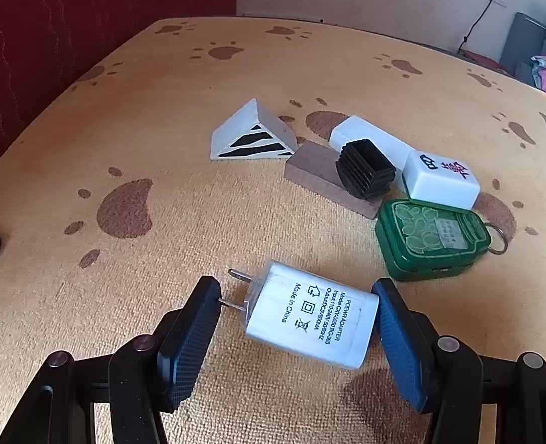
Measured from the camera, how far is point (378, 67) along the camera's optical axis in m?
0.31

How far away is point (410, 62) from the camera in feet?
1.11

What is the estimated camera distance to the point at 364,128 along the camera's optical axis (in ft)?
0.66

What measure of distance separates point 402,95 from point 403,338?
26.4cm

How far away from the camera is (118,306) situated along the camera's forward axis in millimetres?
128

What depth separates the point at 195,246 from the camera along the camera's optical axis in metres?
0.15

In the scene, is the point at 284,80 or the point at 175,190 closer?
the point at 175,190

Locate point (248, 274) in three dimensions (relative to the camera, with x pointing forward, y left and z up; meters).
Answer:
(0.145, 0.012, -0.025)

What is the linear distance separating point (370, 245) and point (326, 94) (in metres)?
0.16

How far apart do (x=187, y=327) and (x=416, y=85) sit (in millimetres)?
330

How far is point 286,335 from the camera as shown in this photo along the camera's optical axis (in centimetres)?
9.9

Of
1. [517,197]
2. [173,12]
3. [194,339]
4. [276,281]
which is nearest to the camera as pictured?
[194,339]

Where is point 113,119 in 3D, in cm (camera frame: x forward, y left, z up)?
(21.9, 13.1, 8.0)

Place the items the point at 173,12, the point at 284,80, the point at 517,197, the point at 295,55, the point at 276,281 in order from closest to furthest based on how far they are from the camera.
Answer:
1. the point at 276,281
2. the point at 517,197
3. the point at 284,80
4. the point at 295,55
5. the point at 173,12

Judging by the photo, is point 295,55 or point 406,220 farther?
point 295,55

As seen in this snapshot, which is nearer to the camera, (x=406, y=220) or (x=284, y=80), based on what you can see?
(x=406, y=220)

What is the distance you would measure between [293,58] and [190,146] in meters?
0.18

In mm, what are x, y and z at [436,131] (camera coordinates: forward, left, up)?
(236, -143, 78)

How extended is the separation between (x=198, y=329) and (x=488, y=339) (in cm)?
14.0

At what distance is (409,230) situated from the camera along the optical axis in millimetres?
142

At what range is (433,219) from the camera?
0.15 metres

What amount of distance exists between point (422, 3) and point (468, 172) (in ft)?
5.27

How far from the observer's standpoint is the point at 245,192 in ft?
0.58
